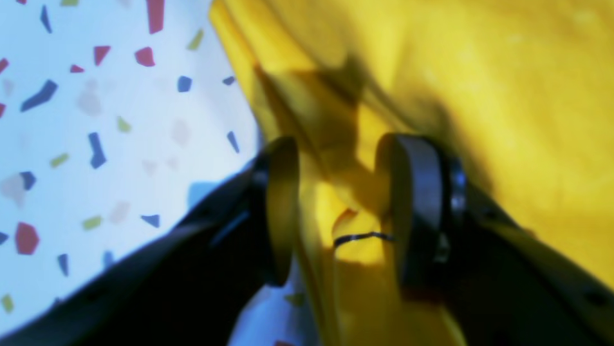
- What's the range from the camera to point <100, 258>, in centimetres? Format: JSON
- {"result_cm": 15.6}
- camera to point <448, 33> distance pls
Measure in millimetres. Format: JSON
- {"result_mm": 118}
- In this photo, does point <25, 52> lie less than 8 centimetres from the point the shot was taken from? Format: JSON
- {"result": false}
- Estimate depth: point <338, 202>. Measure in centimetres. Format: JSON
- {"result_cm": 12.2}
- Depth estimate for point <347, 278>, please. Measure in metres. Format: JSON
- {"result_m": 0.116}
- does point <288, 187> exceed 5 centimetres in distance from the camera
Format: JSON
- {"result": true}
